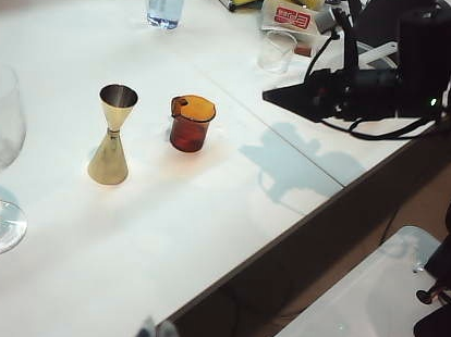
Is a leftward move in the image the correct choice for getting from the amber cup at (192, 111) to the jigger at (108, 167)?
Yes
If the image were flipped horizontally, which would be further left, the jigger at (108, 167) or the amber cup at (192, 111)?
The amber cup
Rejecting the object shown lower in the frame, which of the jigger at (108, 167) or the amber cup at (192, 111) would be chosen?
The amber cup
